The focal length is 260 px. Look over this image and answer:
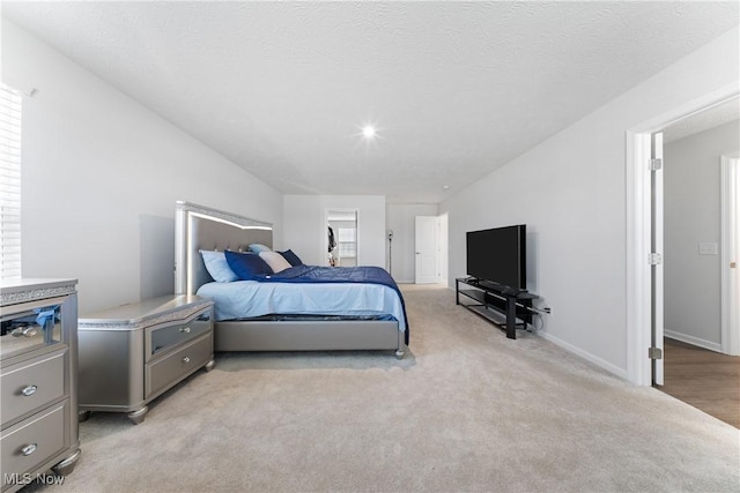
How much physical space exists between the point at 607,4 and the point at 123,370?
10.7ft

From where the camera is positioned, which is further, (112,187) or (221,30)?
(112,187)

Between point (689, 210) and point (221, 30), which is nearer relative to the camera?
point (221, 30)

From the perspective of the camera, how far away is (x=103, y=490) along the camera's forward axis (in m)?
1.12

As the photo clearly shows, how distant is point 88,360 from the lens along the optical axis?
1496 millimetres

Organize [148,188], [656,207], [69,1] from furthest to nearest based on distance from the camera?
1. [148,188]
2. [656,207]
3. [69,1]

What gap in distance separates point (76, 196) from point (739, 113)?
18.0 feet

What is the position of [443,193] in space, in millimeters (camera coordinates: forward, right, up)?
(5875, 1669, 1209)

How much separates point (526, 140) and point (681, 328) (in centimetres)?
274

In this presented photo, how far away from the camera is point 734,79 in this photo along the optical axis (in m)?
1.47

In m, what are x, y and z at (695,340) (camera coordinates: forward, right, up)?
(2.77, 3.49, -1.00)

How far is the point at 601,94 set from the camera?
205cm

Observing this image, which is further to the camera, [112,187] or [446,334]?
[446,334]

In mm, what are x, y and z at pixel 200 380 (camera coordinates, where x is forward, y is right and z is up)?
(2047, -1341, -1062)

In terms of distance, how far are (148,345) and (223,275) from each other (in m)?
1.02

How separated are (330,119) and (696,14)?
2.36 metres

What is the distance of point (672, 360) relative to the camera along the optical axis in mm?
2410

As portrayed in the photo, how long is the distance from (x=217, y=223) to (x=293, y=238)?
329 cm

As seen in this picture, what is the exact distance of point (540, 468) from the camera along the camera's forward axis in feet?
4.07

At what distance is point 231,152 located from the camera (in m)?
3.39

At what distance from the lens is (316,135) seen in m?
2.83

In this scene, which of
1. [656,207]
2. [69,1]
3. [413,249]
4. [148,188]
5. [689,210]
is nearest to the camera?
[69,1]

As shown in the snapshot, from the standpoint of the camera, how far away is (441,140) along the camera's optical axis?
296 cm
